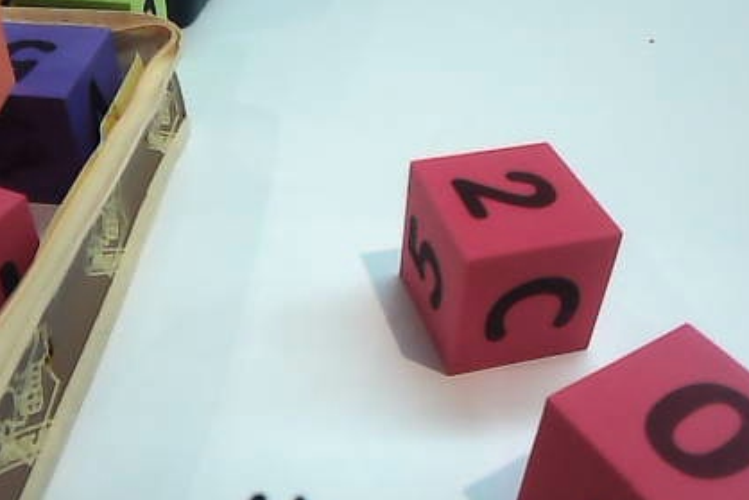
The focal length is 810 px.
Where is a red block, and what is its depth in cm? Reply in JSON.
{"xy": [509, 244], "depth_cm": 23.6}
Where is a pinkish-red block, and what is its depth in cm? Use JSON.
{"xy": [676, 488], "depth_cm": 17.5}
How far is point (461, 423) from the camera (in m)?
0.248
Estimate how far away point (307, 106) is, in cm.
38.8
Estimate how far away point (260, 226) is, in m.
0.317
